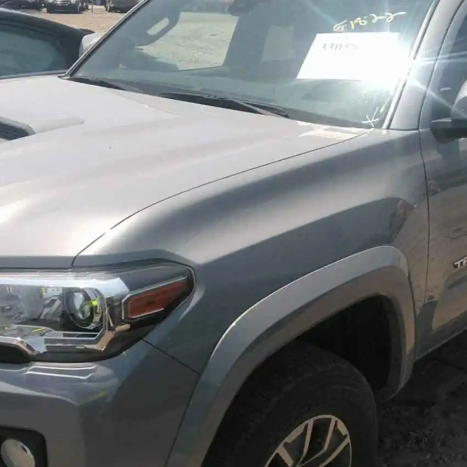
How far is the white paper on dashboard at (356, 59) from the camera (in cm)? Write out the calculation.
Edge pixels: (305, 56), (402, 56)
True size ≈ 34.0 cm
Size in pixels = 402 - 305 = 97 px
Focal length ≈ 820 px
Depth = focal length * true size / size in pixels = 820 * 34.0 / 97 = 287.4 cm
